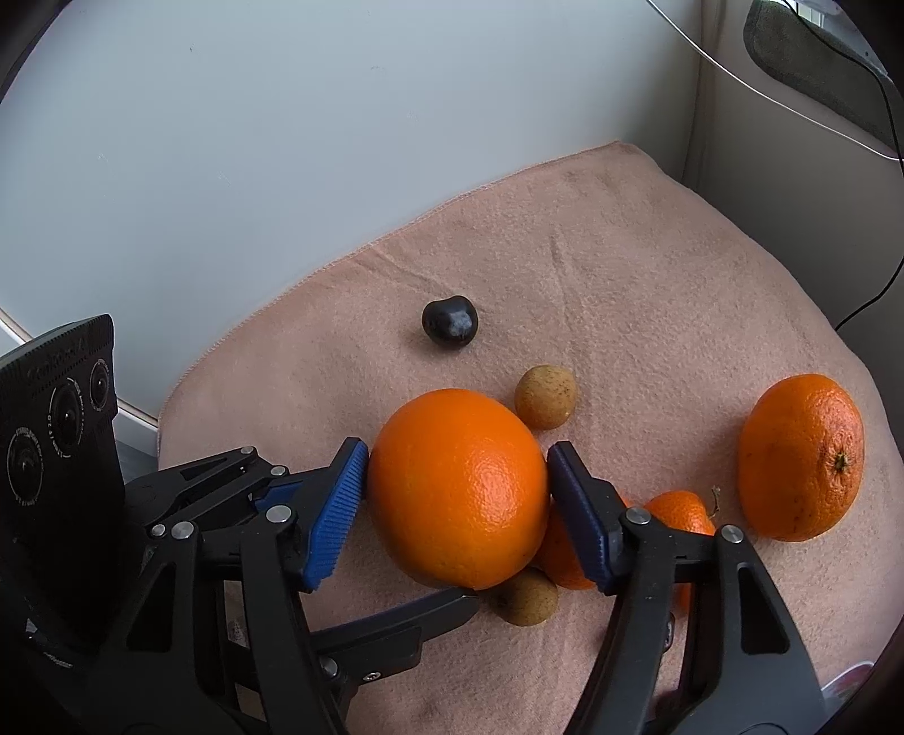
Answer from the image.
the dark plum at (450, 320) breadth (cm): 2.7
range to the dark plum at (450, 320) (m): 0.169
